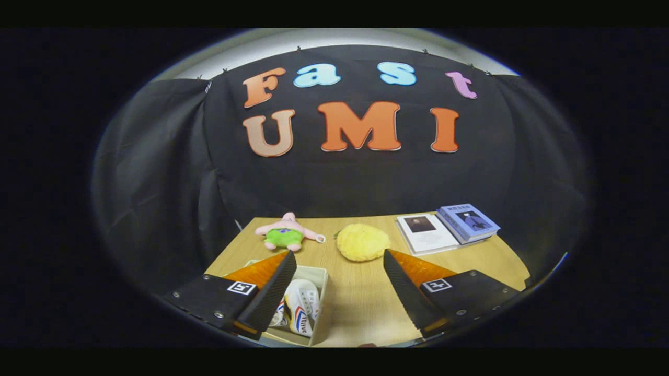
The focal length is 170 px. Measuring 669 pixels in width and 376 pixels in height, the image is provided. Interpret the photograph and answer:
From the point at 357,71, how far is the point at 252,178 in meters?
0.826

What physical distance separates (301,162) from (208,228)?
30.96 inches

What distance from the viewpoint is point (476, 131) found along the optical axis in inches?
24.68

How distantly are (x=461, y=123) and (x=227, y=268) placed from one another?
48.84 inches

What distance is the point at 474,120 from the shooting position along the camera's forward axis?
599 millimetres

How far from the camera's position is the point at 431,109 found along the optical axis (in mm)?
618

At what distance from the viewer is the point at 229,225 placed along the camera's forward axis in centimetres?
99.9

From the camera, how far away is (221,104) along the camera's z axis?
2.102ft

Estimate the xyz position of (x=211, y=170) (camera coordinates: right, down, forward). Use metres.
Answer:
(-0.795, -0.172, 0.829)

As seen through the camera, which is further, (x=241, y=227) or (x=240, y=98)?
(x=241, y=227)

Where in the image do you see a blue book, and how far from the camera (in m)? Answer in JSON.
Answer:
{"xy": [468, 222], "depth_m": 0.563}

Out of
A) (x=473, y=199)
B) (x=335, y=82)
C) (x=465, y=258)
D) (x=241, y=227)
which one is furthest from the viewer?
(x=241, y=227)

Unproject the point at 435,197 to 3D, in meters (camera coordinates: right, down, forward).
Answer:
(0.514, 0.018, 0.833)

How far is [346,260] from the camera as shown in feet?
1.725

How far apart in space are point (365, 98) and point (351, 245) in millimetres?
672

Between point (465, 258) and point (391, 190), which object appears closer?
point (465, 258)

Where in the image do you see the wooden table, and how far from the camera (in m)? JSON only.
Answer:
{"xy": [360, 292], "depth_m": 0.394}

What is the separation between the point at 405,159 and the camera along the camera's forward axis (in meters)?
0.752

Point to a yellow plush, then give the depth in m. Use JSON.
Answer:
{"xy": [362, 242], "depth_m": 0.491}

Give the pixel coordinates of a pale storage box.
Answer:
[320,282]

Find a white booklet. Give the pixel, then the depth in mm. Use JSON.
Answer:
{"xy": [425, 233], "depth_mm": 609}

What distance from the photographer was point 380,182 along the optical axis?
0.819m
